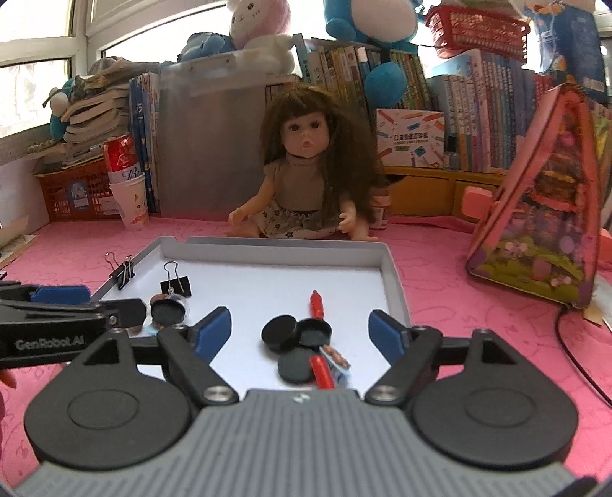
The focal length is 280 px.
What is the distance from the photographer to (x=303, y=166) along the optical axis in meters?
0.388

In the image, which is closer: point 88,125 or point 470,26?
point 470,26

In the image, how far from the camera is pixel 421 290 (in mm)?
293

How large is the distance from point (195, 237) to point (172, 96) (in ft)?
1.023

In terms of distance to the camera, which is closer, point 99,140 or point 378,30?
point 378,30

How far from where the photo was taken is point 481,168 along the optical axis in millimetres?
423

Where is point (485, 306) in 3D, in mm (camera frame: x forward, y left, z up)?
(255, -197, -68)

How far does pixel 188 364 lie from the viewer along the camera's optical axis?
2.62 inches

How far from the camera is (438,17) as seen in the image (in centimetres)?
35.8

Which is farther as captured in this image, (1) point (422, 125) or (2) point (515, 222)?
(1) point (422, 125)

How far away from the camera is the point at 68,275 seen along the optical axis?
328 mm

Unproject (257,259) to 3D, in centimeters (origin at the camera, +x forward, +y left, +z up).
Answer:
(34.7, 5.5, -2.0)

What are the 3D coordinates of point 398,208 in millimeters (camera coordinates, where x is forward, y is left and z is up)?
(457, -162, 59)

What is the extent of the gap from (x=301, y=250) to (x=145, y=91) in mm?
439

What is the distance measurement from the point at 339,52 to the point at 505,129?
33.6 centimetres

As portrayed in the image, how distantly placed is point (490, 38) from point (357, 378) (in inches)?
22.89

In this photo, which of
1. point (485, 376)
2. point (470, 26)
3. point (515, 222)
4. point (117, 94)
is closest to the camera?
point (485, 376)

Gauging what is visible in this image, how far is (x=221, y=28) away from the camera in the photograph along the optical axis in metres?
0.532

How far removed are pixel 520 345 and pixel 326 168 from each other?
0.324 meters

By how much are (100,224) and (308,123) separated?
500 mm

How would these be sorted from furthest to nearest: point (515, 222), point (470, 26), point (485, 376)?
point (470, 26), point (515, 222), point (485, 376)

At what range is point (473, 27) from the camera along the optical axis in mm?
330

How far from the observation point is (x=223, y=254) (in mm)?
351
